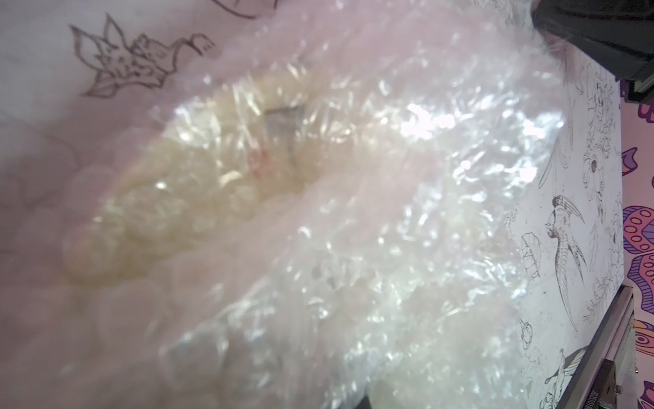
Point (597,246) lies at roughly 12.8 inches from the camera.
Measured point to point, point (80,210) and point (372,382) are 3.3 inches apart.
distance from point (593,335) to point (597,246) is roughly 4.0 inches
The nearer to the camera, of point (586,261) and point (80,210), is point (80,210).
